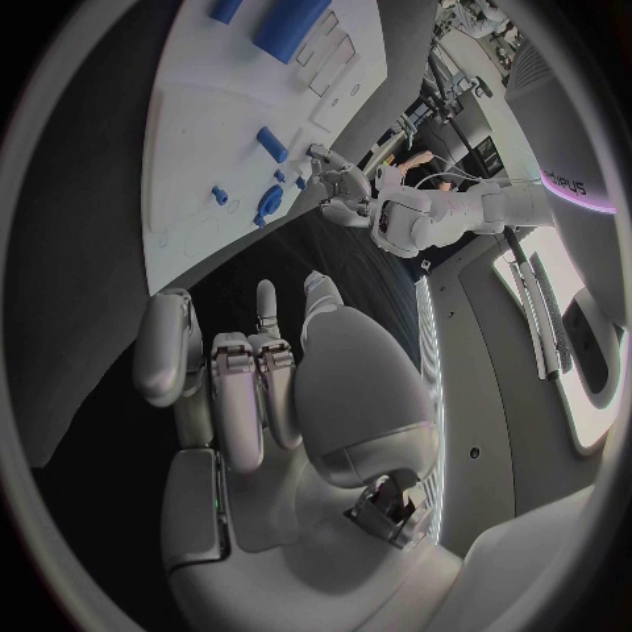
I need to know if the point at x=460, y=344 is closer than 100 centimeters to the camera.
no
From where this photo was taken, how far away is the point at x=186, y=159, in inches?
4.0 inches
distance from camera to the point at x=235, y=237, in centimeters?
31.4 centimeters
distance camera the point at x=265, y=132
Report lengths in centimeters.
14.7 centimeters
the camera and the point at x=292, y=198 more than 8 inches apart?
yes
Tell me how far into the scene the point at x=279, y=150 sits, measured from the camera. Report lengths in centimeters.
15.3 centimeters
